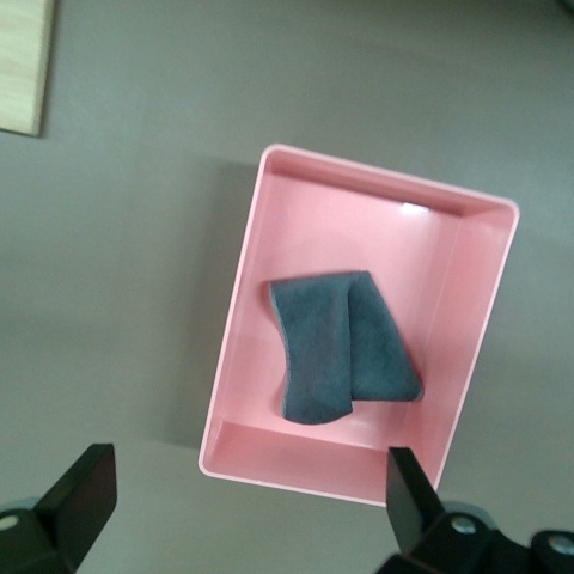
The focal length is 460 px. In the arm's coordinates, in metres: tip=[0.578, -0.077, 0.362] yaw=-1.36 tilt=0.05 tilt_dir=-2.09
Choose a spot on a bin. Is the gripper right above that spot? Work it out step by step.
Bin: pixel (295, 449)
Spot straight below the gripper: (262, 293)
Gap right in the image ≈ 0.035 m
Gap up in the image ≈ -0.176 m
Image right, in the arm's axes = (cos(yaw), sin(yaw)) = (cos(-1.36), sin(-1.36)) = (0.209, -0.978)
Image up, in the arm's axes = (-sin(yaw), cos(yaw)) = (0.978, 0.209)
Move = gap right * image right + gap up * image up = 0.035 * (0.209, -0.978) + (-0.176) * (0.978, 0.209) = (-0.165, -0.071) m
New position = tip + move = (0.578, -0.077) + (-0.165, -0.071) = (0.413, -0.148) m
Distance to move = sqrt((-0.165)^2 + (-0.071)^2) = 0.180 m
Lined up (within 0.02 m)? 0.180 >= 0.02, so no
